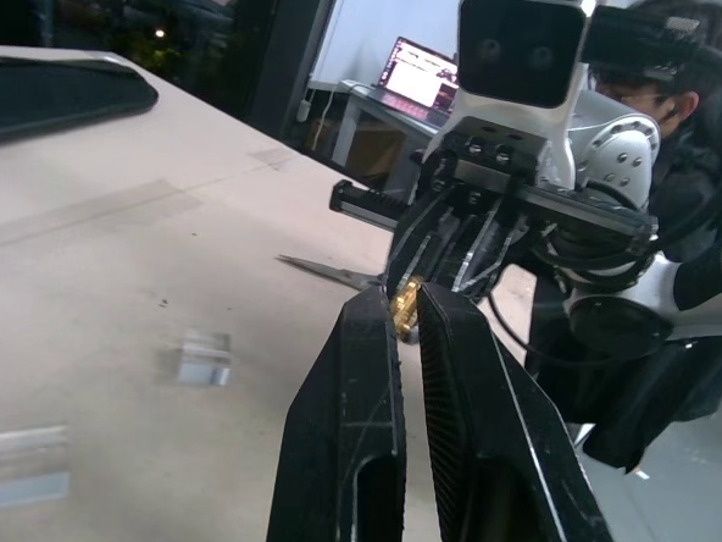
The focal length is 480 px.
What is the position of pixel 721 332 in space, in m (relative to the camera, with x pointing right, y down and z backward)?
(0.228, 0.039, -0.302)

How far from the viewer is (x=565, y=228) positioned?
0.17m

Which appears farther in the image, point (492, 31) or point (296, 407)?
point (492, 31)

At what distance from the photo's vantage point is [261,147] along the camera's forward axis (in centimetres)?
67.6

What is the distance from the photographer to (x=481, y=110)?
0.604ft

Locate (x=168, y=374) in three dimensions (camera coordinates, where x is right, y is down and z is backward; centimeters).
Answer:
(-11.5, 6.2, -28.8)

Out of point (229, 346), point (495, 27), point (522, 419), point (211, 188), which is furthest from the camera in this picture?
point (211, 188)

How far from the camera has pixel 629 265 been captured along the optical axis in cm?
29.9

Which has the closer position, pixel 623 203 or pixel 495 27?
pixel 495 27

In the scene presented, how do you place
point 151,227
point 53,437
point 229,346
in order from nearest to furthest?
point 53,437
point 229,346
point 151,227

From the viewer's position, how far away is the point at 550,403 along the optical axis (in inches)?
2.60

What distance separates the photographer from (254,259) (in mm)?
431

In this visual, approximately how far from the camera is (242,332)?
343mm

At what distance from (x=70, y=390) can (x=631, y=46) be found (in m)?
0.29

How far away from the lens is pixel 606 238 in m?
0.17

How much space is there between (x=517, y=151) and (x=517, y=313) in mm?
405

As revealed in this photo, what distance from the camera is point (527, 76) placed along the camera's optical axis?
0.17 m

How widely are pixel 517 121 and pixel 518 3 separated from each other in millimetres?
45

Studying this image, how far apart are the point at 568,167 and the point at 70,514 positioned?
0.834 feet

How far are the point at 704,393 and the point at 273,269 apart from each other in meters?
0.95

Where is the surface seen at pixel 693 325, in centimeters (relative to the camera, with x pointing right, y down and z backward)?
(21.8, 3.6, -31.3)

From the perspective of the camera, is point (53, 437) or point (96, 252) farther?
point (96, 252)

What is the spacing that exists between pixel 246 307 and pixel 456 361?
318mm
